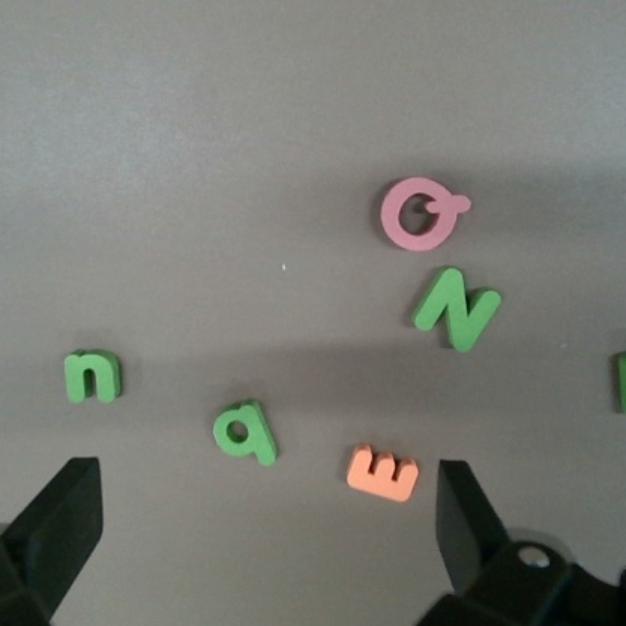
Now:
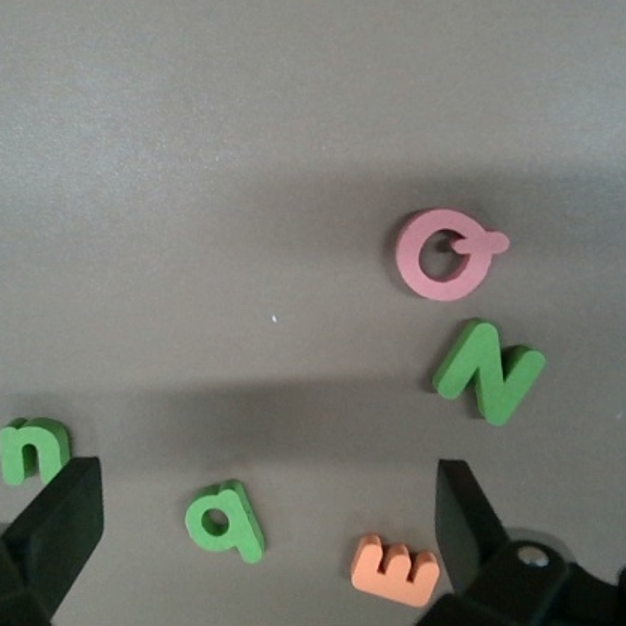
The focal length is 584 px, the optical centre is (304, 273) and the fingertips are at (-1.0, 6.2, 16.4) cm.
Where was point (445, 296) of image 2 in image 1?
[420, 247]
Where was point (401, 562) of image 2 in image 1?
[387, 464]
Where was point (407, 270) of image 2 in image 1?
[390, 227]
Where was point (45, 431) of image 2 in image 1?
[102, 358]
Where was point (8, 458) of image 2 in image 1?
[71, 380]
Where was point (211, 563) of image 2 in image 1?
[234, 465]
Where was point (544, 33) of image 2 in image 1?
[498, 35]
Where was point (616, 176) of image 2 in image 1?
[558, 150]
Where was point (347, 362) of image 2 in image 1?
[342, 302]
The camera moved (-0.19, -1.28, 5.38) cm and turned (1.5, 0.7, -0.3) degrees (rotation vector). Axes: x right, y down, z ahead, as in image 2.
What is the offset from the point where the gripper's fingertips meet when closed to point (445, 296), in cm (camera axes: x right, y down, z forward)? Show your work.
Match in image 1: (420, 247)
Lens distortion: small
Corrected for the turn = (420, 247) rotated by (-1.5, -0.7, 0.3) degrees = (413, 263)
Parallax in y = 263 − 296 = -33 px
Pixels from centre = 263 − 273 = -10 px
Depth = (focal length × move down − pixels from centre × move ahead) ÷ parallax = (584 × (-1.28) − (-10) × 5.38) ÷ (-33) = (-747.52 − (-53.8)) ÷ (-33) = -693.72 ÷ (-33) = 21.0 cm
Right of the camera = (x − centre x) × depth ÷ focal length = (445 − 304) × 21.0 ÷ 584 = 5.1 cm
Down from the camera = (y − centre y) × depth ÷ focal length = (296 − 273) × 21.0 ÷ 584 = 0.8 cm
From the fingertips = (right, down, depth) − fingertips = (5.1, 0.8, 21.0) − (-1.0, 6.2, 16.4) = (6.1, -5.4, 4.6) cm
Between the fingers? no
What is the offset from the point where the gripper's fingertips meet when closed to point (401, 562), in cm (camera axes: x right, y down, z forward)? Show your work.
Match in image 1: (387, 464)
Lens distortion: small
Corrected for the turn = (387, 464) rotated by (-1.5, -0.7, 0.3) degrees = (379, 481)
Parallax in y = 481 − 562 = -81 px
Pixels from centre = 481 − 273 = 208 px
Depth = (focal length × move down − pixels from centre × move ahead) ÷ parallax = (584 × (-1.28) − 208 × 5.38) ÷ (-81) = (-747.52 − 1119.04) ÷ (-81) = -1866.56 ÷ (-81) = 23.0 cm
Right of the camera = (x − centre x) × depth ÷ focal length = (401 − 304) × 23.0 ÷ 584 = 3.8 cm
Down from the camera = (y − centre y) × depth ÷ focal length = (562 − 273) × 23.0 ÷ 584 = 11.4 cm
From the fingertips = (right, down, depth) − fingertips = (3.8, 11.4, 23.0) − (-1.0, 6.2, 16.4) = (4.8, 5.2, 6.6) cm
Between the fingers? no
